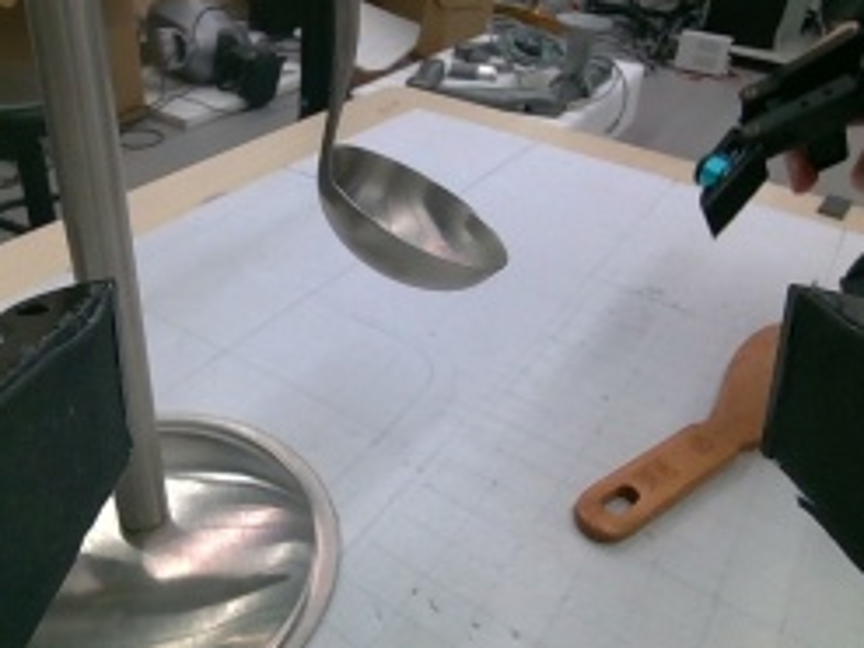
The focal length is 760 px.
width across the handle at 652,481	2.4 cm
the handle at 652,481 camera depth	32.5 cm
